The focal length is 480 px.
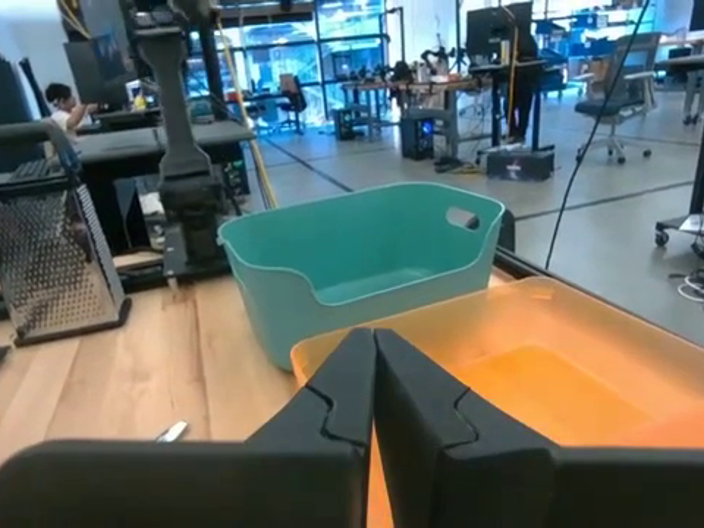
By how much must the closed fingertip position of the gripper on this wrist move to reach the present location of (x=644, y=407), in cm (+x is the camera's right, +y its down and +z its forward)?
(21.5, 8.9, 25.6)

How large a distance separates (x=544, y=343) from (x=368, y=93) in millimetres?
5696

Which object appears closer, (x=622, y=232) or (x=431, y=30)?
(x=622, y=232)

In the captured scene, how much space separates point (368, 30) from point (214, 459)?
6.168 meters

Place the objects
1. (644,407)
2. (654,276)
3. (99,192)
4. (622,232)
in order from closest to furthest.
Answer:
(644,407) → (99,192) → (654,276) → (622,232)

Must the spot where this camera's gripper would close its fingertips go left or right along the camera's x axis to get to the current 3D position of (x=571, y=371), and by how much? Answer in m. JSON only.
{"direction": "right", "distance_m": 0.183}

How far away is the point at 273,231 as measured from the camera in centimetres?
55.7

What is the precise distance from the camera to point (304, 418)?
6.4 cm

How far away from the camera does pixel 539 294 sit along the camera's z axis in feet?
1.457

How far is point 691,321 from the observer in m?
1.970

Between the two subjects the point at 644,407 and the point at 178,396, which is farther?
the point at 178,396

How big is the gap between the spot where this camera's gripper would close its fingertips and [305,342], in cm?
26.9

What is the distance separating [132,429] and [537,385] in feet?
1.141

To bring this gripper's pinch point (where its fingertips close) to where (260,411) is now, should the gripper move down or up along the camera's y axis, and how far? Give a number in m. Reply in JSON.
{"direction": "down", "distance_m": 0.108}

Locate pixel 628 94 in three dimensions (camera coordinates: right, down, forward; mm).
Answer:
(2391, -1467, 4201)

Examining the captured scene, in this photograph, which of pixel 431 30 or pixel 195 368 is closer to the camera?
pixel 195 368

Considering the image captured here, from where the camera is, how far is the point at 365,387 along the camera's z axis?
7.5 cm

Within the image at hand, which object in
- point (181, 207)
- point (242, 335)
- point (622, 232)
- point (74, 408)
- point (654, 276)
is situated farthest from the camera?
point (622, 232)

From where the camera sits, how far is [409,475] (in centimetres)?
7.5

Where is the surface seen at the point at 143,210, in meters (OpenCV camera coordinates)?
(-0.524, -0.133, 1.168)

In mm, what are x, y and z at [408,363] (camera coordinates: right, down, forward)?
(10, 18, 86)

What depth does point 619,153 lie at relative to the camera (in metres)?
4.318

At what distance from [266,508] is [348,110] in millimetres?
5944

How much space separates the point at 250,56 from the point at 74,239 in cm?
541.7

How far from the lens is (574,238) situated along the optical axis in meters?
2.887

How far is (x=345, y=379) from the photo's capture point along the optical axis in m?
0.078

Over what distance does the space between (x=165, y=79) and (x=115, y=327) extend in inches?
14.42
